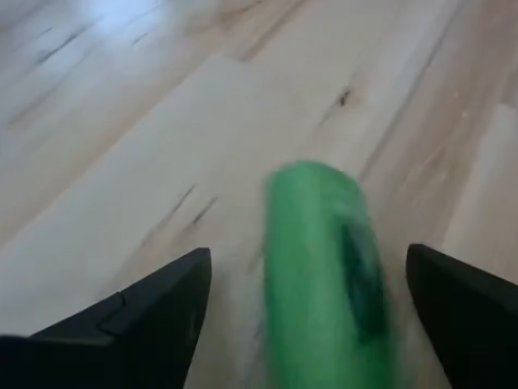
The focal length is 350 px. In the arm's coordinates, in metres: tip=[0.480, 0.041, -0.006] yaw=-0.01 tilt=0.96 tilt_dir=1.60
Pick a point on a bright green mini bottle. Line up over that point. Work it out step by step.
Bright green mini bottle: at (322, 270)
Where the gripper would land: (313, 257)
Offset right in the image ≈ 0.001 m
Offset up in the image ≈ -0.013 m
Image right, in the arm's axes = (cos(yaw), sin(yaw)) = (cos(-0.01), sin(-0.01)) = (1.000, -0.010)
Image up, in the arm's axes = (-sin(yaw), cos(yaw)) = (0.010, 1.000)
Move = offset right × image right + offset up × image up = 0.001 × (1.000, -0.010) + (-0.013) × (0.010, 1.000) = (0.001, -0.013) m
Target = tip + move = (0.480, 0.041) + (0.001, -0.013) = (0.481, 0.028) m
Length of the move = √(0.001² + (-0.013)²) = 0.013 m
Lined up already (within 0.02 m)? 0.013 < 0.02, so yes
